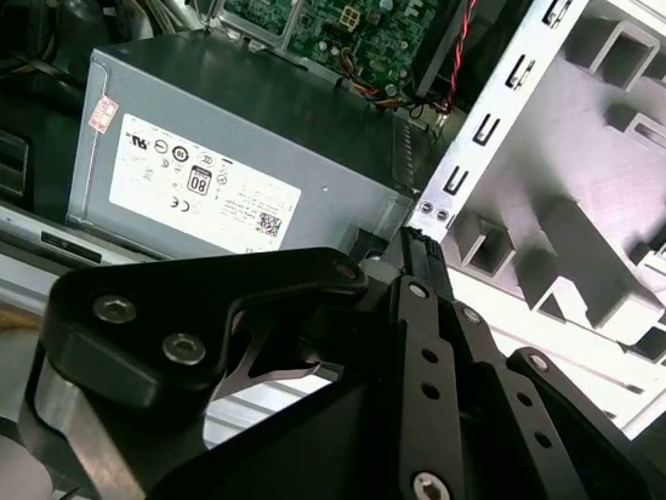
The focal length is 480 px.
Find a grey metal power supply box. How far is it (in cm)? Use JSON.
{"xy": [217, 151], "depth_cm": 20.0}
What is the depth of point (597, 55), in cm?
28.0
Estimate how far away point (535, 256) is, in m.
0.39
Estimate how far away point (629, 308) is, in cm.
24.9
